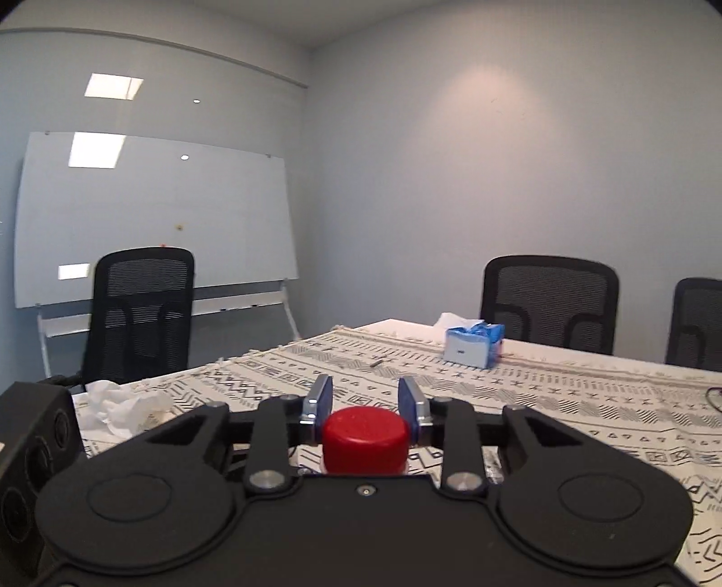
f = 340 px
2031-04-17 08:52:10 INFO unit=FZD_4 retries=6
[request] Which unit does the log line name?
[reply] FZD_4
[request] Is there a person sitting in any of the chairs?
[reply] No, nobody is.
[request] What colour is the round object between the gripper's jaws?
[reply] Red
[request] Compute the depth of the whiteboard @ (154, 216) in camera coordinates. Round it.
[reply] 1.5 m or so.
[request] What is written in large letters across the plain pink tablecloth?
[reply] The cloth isn't plain pink; it's off-white with dark patterns, and has no large lettering.
